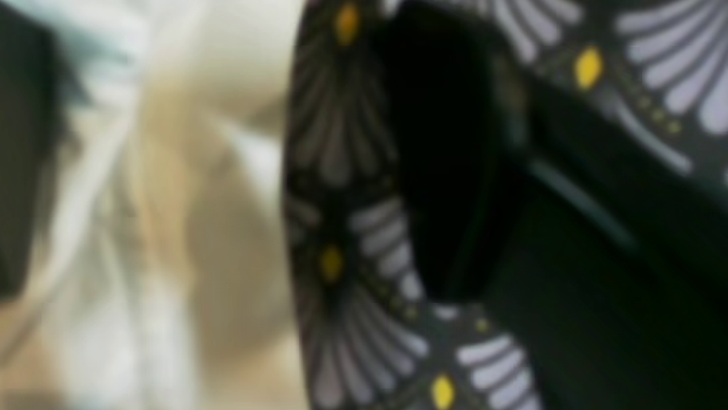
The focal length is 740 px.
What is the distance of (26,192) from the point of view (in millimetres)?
86

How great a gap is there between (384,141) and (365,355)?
0.038 m

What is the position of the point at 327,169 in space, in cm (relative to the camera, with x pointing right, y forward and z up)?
(-0.6, 12.1, 0.6)

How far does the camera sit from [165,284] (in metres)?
0.104

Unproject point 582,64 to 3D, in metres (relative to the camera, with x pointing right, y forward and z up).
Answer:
(0.033, 0.122, 0.022)

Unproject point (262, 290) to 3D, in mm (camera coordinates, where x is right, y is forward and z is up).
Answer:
(-15, 109, -12)

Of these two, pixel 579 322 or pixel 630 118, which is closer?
pixel 579 322

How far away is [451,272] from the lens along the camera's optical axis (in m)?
0.092

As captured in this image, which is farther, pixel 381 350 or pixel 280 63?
pixel 381 350

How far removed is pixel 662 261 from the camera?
0.228 ft

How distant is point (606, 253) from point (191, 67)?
5.5 centimetres

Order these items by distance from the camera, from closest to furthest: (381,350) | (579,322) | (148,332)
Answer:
(579,322), (148,332), (381,350)

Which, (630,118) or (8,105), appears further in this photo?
(630,118)

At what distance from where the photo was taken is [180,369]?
4.26 inches

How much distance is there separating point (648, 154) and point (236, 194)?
0.167 feet

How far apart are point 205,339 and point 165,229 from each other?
0.70 inches

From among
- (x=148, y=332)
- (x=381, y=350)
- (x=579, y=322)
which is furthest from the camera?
(x=381, y=350)

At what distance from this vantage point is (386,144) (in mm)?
124

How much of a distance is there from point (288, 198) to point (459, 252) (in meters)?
0.039

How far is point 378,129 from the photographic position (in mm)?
122

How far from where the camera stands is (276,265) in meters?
0.109

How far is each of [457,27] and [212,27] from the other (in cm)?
3.2

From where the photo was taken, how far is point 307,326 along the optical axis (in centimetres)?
13.2
